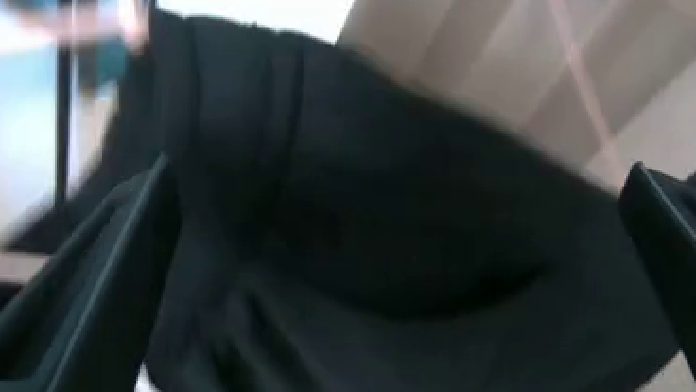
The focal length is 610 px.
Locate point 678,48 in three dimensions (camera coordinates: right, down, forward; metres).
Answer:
(0.370, -0.165, 0.677)

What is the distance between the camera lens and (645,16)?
68.2cm

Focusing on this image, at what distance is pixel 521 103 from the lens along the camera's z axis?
851 millimetres

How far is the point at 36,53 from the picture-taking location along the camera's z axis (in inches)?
62.28

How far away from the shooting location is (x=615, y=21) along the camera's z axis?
0.708 metres

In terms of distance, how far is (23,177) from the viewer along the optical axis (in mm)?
1382

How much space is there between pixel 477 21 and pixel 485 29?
1.5cm

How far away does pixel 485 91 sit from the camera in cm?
87.4

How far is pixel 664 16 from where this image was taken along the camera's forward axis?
2.187 ft

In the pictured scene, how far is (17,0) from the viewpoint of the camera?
1.612 m

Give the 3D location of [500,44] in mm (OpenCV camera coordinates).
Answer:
(204, -202, 818)

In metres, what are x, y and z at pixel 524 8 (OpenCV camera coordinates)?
(0.223, -0.235, 0.770)

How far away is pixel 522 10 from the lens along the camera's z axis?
77.3 centimetres
